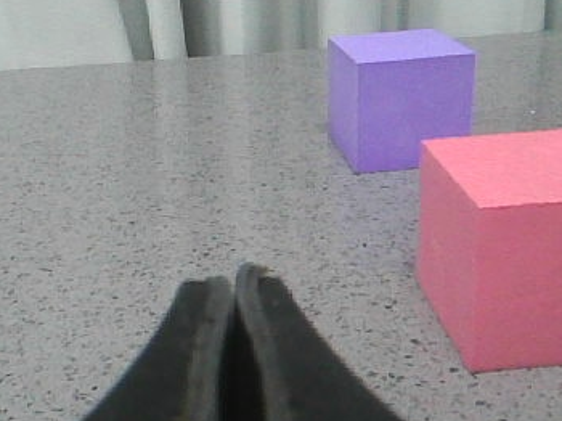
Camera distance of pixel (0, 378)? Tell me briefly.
I'd estimate 265 mm.
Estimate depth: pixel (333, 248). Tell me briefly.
Roughly 341 mm from the viewpoint.
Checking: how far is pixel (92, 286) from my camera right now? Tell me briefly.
That's 316 mm.
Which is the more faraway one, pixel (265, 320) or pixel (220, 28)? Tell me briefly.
Pixel (220, 28) is the more distant one.
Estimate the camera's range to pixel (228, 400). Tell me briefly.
I'd estimate 106 mm.
